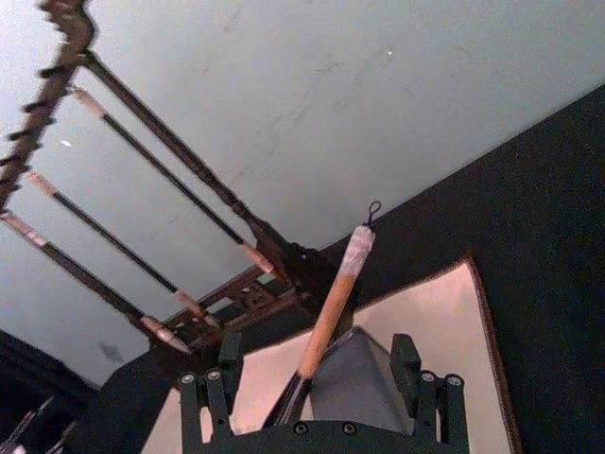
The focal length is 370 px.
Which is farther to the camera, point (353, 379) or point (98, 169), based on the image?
point (98, 169)

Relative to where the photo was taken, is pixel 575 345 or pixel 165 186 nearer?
pixel 575 345

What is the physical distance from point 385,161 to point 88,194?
0.460 m

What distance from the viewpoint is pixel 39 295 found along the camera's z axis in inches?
31.41

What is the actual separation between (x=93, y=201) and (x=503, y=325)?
59.3cm

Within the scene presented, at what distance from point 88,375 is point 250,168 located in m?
0.854

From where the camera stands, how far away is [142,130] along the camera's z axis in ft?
1.623

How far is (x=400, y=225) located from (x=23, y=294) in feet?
2.713

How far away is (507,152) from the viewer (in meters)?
0.386

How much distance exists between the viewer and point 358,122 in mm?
430

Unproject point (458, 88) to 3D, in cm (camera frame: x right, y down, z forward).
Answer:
(16.6, -14.5, 38.6)

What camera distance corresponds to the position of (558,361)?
21.3 cm

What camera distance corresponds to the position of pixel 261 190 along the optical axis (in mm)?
515

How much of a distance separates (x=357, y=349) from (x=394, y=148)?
0.846 feet

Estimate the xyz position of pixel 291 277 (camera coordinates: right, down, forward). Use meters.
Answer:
(-0.008, 0.046, 0.345)

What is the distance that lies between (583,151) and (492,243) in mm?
108

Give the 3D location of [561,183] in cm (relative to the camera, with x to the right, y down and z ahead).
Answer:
(21.5, -3.7, 30.4)

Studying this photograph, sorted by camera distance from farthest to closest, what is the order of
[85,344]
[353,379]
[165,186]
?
[85,344] → [165,186] → [353,379]

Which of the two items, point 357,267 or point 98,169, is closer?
point 357,267

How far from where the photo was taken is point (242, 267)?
61.4 cm

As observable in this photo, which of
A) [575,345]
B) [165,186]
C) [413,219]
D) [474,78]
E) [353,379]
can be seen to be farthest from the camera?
[165,186]

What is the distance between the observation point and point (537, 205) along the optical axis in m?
0.306

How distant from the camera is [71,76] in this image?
29.2cm
